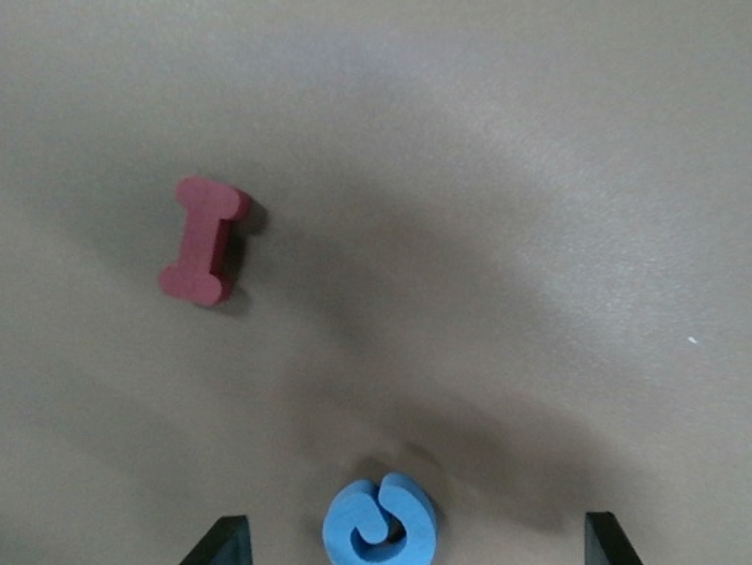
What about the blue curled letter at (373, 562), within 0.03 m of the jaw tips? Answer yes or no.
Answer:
yes
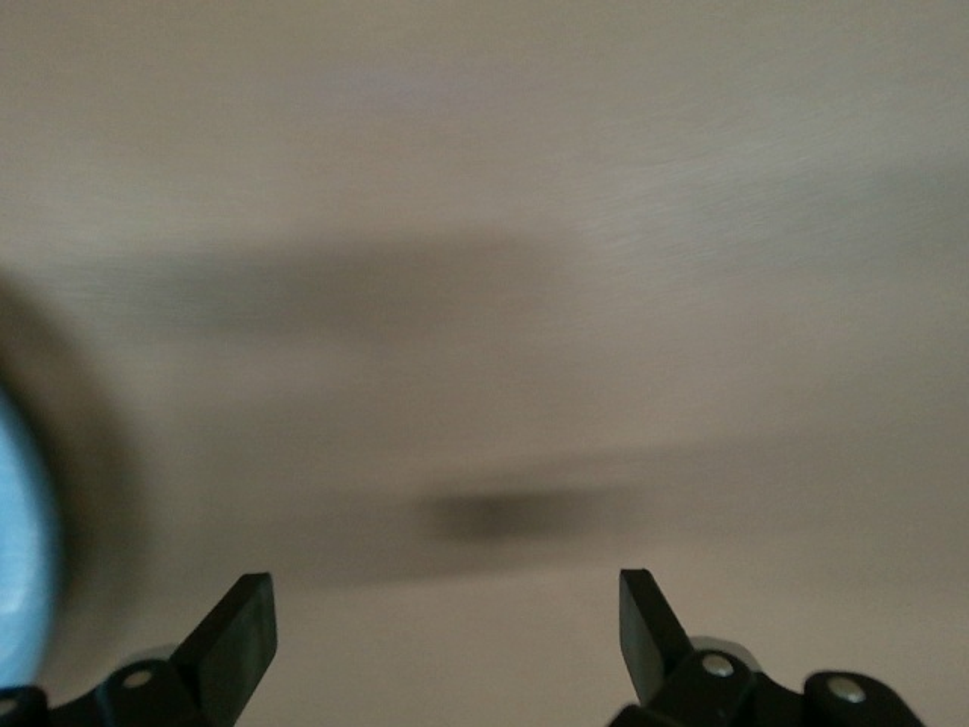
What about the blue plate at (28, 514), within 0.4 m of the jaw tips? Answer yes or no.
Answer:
yes
